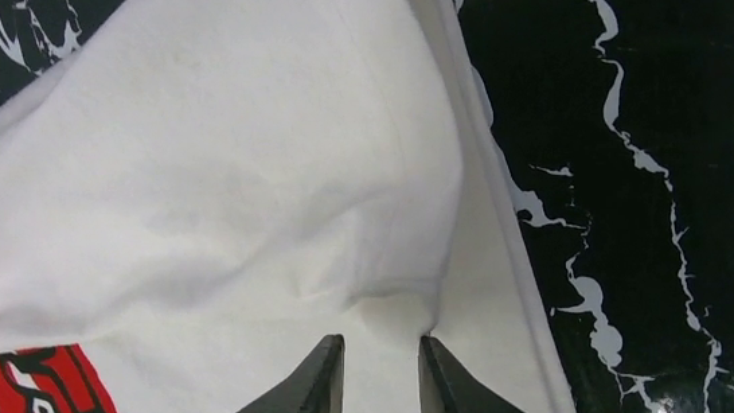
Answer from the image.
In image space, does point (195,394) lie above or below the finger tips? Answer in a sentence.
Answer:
In the 2D image, point (195,394) is below the finger tips.
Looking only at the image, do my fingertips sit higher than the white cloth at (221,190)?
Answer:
No.
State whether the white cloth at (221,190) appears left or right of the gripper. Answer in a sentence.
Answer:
With the gripper as reference, the white cloth sits to the left.
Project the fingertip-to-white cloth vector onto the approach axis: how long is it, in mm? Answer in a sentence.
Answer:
The remaining forward travel before the fingers are even with the white cloth is 62mm.
